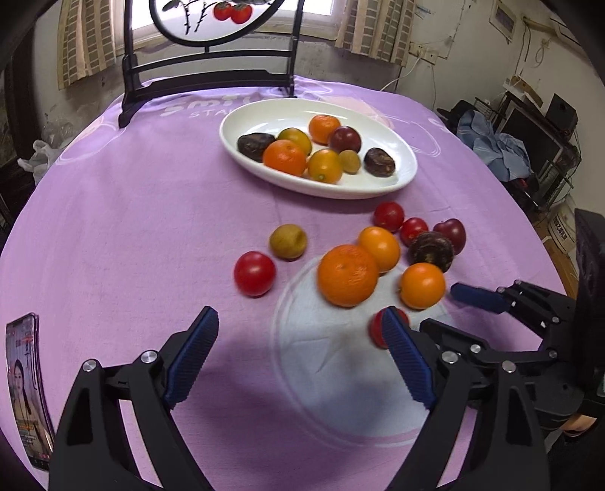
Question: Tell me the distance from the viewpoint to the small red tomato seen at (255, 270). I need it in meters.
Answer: ~0.151 meters

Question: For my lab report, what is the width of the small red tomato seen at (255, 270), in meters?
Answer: ~0.028 meters

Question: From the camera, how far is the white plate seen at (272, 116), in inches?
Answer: ~12.4 inches

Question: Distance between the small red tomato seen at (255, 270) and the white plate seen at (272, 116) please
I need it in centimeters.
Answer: ~27.1 centimeters

